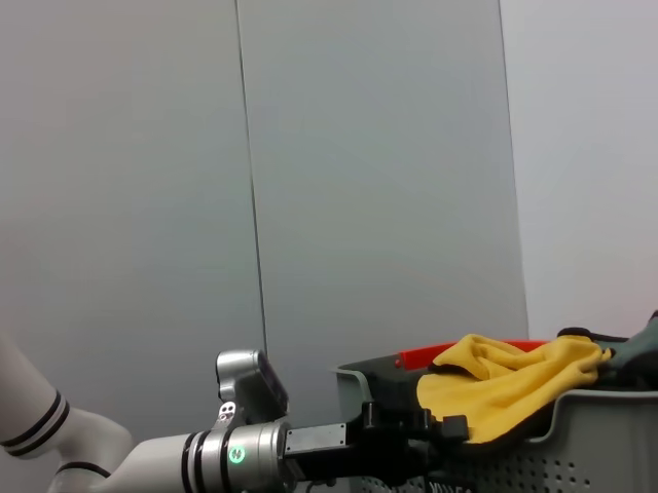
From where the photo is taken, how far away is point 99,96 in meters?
0.75

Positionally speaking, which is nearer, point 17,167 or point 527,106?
point 17,167

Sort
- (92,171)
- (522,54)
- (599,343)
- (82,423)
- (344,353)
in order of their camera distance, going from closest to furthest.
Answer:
(82,423), (599,343), (92,171), (344,353), (522,54)

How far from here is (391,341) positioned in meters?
0.85

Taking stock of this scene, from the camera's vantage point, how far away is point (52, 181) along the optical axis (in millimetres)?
720

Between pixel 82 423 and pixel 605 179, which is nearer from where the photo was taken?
pixel 82 423

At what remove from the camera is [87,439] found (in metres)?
0.51

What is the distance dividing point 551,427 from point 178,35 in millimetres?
629

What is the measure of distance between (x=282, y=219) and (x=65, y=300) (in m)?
0.27

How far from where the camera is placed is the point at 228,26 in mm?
810

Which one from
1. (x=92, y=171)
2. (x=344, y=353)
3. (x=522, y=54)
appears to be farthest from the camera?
(x=522, y=54)

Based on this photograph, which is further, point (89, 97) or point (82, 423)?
point (89, 97)

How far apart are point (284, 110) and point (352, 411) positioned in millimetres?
415

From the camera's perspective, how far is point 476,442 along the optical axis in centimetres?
45.9

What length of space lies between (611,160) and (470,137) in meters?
0.20

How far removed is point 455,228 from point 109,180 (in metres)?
0.47

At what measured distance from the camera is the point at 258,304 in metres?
0.79

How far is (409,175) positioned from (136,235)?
37.9cm

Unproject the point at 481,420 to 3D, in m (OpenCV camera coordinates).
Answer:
(0.111, 0.132, 0.478)

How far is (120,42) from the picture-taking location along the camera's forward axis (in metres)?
0.76

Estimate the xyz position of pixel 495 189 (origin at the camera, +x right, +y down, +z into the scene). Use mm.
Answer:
(236, -87, 925)

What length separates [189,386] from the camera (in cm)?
75.2

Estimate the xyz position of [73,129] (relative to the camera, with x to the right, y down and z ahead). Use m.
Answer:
(-0.306, -0.138, 0.733)
